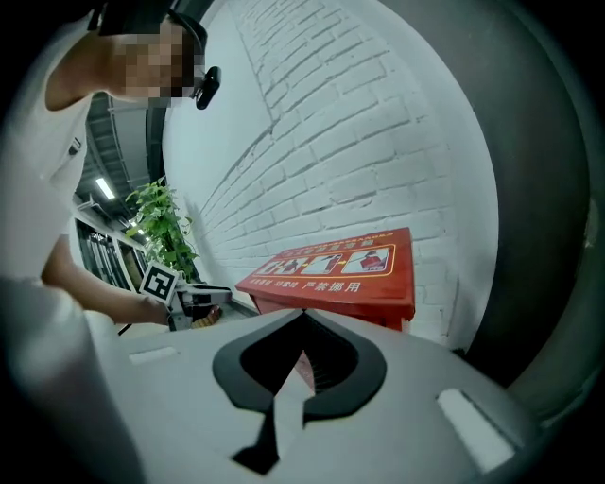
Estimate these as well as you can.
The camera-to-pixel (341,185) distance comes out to 33.1 cm.
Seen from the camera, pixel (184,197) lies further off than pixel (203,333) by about 121.4 cm.
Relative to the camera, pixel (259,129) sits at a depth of 40.8 cm.
